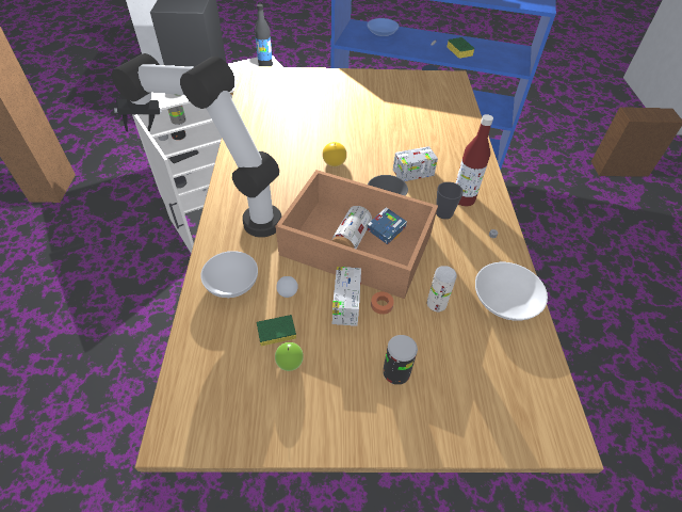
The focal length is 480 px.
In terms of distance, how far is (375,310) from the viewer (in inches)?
49.20

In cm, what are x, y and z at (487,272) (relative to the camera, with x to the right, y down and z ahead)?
(40.3, 4.5, 131.4)

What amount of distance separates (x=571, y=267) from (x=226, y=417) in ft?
7.010

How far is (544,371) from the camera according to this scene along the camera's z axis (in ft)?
3.787

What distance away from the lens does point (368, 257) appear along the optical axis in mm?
1222

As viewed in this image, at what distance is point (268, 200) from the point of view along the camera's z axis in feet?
4.432

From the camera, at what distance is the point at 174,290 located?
7.845 feet

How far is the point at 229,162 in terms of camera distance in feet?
5.379

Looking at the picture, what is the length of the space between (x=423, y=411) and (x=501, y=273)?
1.527 ft

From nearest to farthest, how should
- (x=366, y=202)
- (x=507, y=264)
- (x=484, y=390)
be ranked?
(x=484, y=390) < (x=507, y=264) < (x=366, y=202)

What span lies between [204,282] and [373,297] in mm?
449

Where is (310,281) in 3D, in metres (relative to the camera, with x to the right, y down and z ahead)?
(-0.084, 0.069, 1.315)

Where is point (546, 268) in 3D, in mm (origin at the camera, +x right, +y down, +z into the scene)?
(1097, 66, 2550)

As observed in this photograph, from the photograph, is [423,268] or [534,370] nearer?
[534,370]

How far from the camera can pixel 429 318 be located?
124.6cm

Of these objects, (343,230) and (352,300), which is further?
(343,230)

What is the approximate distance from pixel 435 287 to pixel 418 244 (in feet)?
0.417

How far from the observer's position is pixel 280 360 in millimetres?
1100

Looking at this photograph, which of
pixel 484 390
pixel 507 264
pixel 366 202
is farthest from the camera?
pixel 366 202

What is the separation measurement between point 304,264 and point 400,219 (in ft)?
0.983

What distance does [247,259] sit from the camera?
4.313 ft

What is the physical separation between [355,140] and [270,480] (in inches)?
52.07
